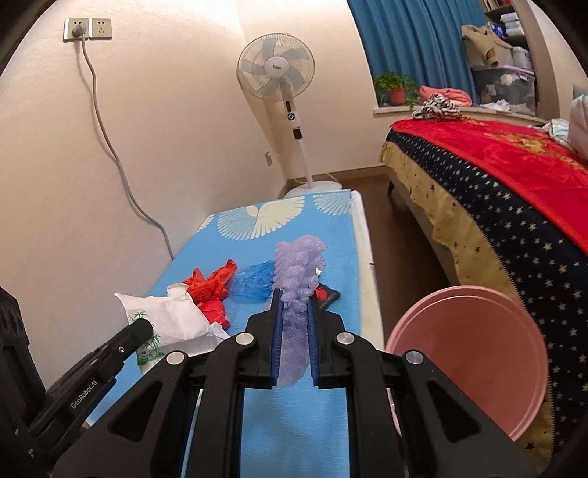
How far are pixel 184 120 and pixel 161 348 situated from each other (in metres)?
0.705

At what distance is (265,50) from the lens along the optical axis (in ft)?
2.943

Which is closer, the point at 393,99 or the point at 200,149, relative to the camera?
the point at 200,149

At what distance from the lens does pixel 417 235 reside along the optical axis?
939mm

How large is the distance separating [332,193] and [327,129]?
1.062m

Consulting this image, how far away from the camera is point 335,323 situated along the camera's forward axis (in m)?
0.088

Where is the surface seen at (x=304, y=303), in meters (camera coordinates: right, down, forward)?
(0.005, 0.029, 0.105)

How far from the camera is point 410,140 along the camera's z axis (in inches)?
27.12

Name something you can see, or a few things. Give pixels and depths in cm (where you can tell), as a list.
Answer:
- pink basin (470, 353): 27.1 cm
- bed (495, 176)
- black packet (326, 294): 31.6 cm
- standing fan (279, 74): 98.0 cm
- blue bag (257, 279): 37.3 cm
- purple foam net (296, 268)

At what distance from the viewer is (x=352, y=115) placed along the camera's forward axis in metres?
1.350

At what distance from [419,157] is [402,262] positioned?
421mm

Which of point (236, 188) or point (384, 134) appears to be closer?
point (236, 188)

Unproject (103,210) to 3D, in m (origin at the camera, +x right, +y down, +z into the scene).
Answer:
(-0.392, -0.064, 0.341)

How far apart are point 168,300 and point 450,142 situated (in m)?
0.676

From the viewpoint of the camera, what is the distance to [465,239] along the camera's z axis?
0.375 metres

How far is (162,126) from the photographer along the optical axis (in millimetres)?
506

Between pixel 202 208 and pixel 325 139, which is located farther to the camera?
pixel 325 139

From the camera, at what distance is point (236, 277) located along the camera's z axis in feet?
1.262
